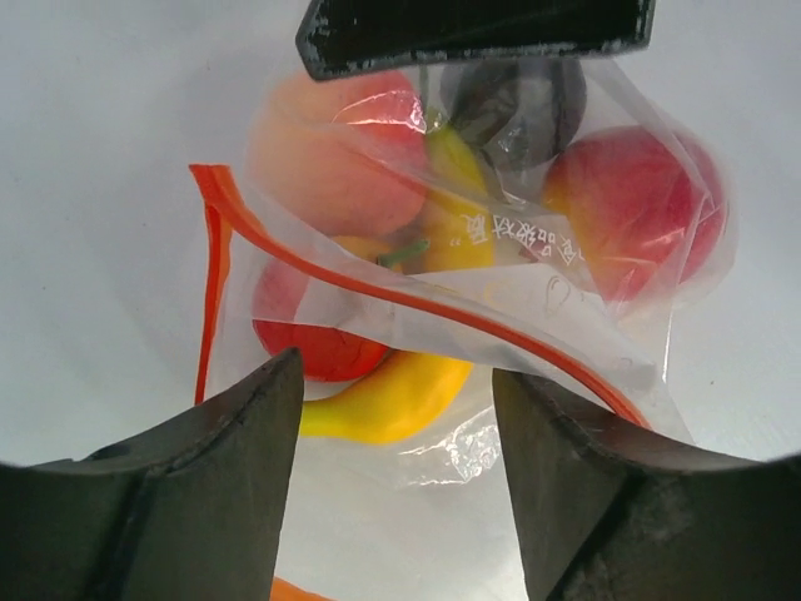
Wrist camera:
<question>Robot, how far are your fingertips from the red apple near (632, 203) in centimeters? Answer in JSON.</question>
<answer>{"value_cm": 11.1}</answer>
